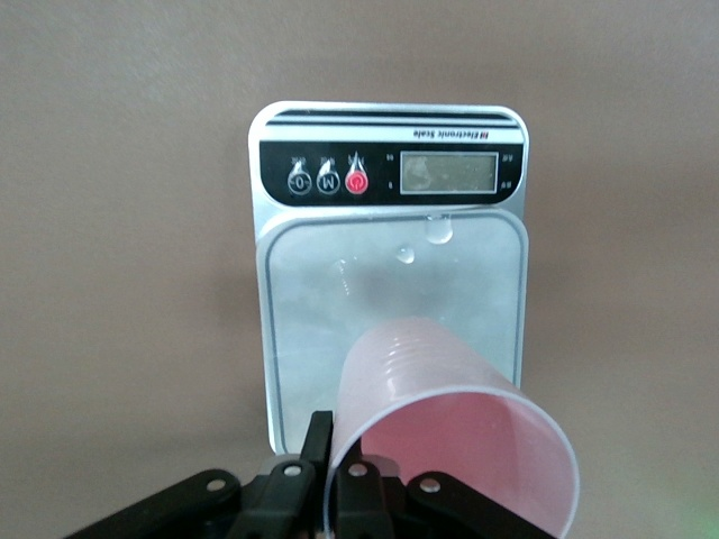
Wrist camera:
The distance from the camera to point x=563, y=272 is 0.280 m.
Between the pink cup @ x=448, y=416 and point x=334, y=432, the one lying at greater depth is the pink cup @ x=448, y=416.
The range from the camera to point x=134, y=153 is 0.221 m.
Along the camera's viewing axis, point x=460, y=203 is 0.238 m out.
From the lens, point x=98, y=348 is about 0.243 m away.
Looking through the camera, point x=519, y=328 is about 0.248 m away.
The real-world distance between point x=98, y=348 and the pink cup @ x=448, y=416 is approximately 0.195 m.
